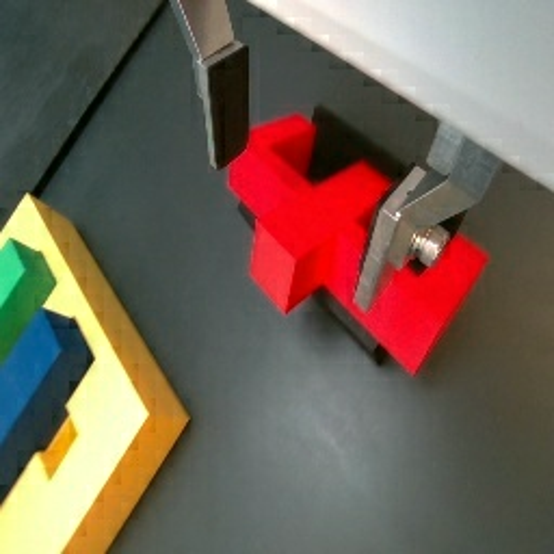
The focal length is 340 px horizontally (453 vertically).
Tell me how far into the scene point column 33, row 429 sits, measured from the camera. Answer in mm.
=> ~237 millimeters
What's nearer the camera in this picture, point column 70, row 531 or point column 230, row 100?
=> Point column 230, row 100
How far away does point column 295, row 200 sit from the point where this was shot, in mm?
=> ~197 millimeters
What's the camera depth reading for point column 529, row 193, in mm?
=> ~224 millimeters
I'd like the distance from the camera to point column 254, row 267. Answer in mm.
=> ~195 millimeters
